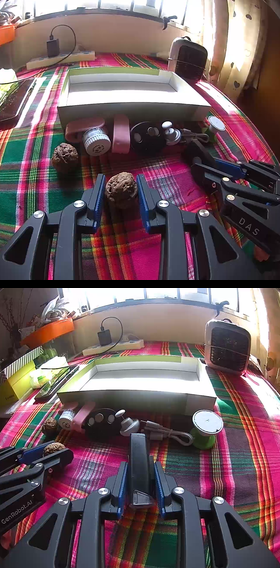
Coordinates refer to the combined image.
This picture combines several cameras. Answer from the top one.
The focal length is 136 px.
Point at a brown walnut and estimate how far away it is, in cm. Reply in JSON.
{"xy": [121, 189], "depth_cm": 9.7}
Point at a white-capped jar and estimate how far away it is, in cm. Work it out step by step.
Location: (96, 141)
Endpoints: (90, 128), (102, 154)
Size in the image = √((102 − 90)² + (154 − 128)²) = 29 px
Real size ≈ 3.0 cm
Distance from the camera = focal length × real size ÷ size in the image = 136 × 3.0 ÷ 29 = 14.1 cm
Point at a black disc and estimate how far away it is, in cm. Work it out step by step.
Location: (147, 137)
Endpoints: (146, 121), (149, 153)
Size in the image = √((149 − 146)² + (153 − 121)²) = 32 px
Real size ≈ 3.7 cm
Distance from the camera = focal length × real size ÷ size in the image = 136 × 3.7 ÷ 32 = 15.7 cm
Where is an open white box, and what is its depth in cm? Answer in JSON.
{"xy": [131, 104], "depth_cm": 16.0}
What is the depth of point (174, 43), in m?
0.270
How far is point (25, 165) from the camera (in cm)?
12.8
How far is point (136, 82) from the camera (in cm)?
28.0
